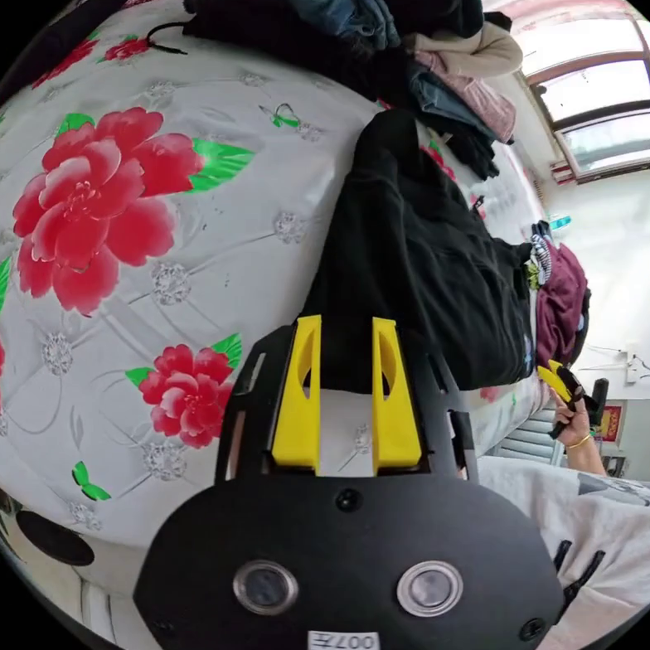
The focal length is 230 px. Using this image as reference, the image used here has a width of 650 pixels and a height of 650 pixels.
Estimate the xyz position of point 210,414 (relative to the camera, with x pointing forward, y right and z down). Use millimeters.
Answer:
(180, -99, 75)

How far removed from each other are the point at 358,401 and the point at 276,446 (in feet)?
0.616

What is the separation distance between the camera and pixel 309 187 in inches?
9.57

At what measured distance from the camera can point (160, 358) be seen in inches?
6.51

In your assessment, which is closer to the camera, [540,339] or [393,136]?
[393,136]

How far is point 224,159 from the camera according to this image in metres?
0.194

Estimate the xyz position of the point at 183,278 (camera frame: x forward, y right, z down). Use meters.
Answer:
(0.178, -0.121, -0.038)

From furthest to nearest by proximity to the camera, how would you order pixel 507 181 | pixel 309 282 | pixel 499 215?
pixel 507 181
pixel 499 215
pixel 309 282

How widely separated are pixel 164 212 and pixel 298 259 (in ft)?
0.454

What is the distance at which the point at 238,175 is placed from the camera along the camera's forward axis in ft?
0.663

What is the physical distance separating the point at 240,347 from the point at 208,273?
0.232ft

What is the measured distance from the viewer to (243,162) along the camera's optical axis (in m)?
0.205

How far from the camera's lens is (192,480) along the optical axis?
16.0cm

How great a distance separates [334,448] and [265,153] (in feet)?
1.073

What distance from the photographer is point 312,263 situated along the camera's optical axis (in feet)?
0.787

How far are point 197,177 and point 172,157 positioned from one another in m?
0.039

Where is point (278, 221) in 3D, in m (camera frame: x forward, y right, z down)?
(0.224, -0.049, -0.104)

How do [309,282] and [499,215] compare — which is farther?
[499,215]

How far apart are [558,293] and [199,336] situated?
1332 mm

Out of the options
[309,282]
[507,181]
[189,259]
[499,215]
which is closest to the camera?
[189,259]

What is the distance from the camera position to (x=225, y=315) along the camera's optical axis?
0.639 ft

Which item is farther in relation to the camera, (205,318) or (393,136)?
(393,136)

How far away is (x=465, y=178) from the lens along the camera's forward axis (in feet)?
1.572
